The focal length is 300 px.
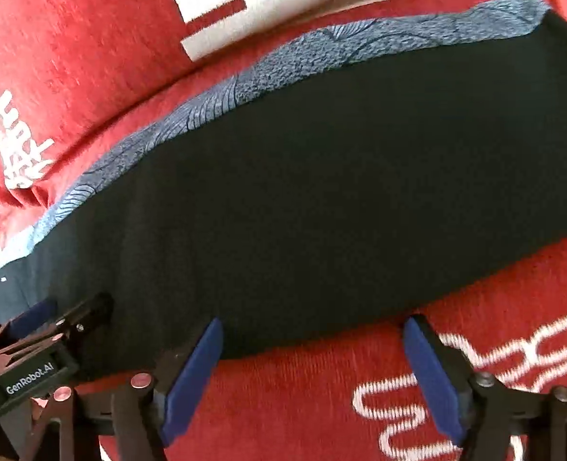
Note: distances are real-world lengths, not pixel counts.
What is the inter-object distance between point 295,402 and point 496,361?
0.327 feet

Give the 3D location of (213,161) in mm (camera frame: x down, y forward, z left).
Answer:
(-40, 165, 40)

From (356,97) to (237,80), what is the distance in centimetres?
7.8

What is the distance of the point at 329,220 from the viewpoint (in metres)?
0.134

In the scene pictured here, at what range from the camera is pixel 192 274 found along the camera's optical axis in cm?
15.5

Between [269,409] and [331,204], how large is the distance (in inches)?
4.32

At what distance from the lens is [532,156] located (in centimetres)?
10.2

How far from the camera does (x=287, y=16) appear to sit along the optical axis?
189mm

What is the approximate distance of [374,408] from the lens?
116 millimetres

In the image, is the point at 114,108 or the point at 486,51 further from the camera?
the point at 114,108

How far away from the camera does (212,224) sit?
0.514 feet

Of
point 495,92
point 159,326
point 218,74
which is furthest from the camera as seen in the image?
point 218,74

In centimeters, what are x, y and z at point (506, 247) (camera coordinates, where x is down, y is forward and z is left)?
(0.7, 10.4, -9.7)

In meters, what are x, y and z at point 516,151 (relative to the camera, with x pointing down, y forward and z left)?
(-0.039, 0.106, -0.110)

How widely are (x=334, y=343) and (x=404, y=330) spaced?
34 millimetres

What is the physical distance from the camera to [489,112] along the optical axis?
0.373ft

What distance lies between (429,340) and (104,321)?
0.192 meters

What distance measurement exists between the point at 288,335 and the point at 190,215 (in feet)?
0.277

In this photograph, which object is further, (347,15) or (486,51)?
(347,15)

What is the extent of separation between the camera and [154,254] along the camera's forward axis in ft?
0.550

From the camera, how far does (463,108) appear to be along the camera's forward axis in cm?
11.9

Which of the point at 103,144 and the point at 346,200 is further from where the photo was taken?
the point at 103,144

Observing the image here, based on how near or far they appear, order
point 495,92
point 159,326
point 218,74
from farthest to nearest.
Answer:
1. point 218,74
2. point 159,326
3. point 495,92
